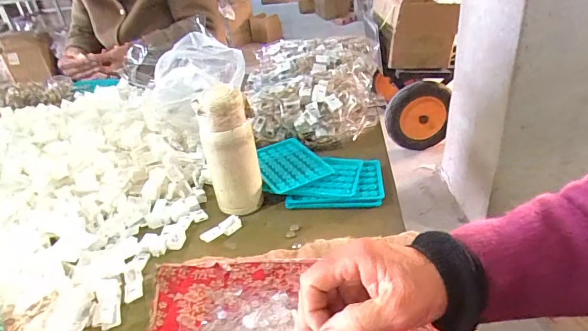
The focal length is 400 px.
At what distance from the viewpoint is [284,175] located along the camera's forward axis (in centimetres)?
57.8

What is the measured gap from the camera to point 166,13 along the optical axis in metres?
1.130

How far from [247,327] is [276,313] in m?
0.032

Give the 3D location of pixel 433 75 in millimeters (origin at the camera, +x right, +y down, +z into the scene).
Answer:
(616, -396, 1771)

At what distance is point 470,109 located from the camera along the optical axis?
1413mm

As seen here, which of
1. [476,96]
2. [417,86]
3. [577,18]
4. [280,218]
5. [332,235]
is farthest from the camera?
[417,86]

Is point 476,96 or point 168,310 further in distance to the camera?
point 476,96

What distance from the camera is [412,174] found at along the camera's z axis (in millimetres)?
1750

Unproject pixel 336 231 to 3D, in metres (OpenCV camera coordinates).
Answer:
(0.053, 0.083, 0.503)

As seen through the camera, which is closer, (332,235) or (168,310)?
(168,310)

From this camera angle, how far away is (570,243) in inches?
11.99

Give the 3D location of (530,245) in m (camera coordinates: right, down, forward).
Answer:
(0.179, 0.061, 0.304)

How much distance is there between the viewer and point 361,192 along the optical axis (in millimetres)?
547

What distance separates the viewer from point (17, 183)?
0.591 meters

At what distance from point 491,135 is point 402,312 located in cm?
122.4

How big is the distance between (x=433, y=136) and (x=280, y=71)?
1.277 m

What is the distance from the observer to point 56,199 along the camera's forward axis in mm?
565

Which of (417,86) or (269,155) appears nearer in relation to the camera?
(269,155)

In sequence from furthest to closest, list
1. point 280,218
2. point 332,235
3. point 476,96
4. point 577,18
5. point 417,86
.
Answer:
point 417,86, point 476,96, point 577,18, point 280,218, point 332,235

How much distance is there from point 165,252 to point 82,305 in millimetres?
106

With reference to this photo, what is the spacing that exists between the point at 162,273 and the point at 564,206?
0.410 m

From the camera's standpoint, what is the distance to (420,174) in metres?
1.736

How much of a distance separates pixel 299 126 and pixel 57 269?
0.388 meters
